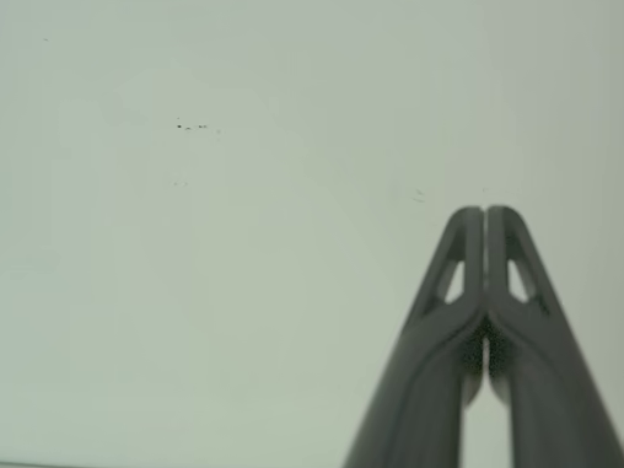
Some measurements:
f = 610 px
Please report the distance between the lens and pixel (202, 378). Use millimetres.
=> About 1055 mm
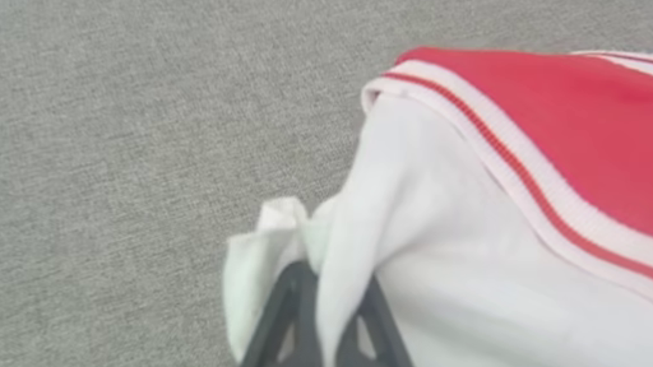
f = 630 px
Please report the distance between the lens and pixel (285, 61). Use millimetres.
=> About 238 mm
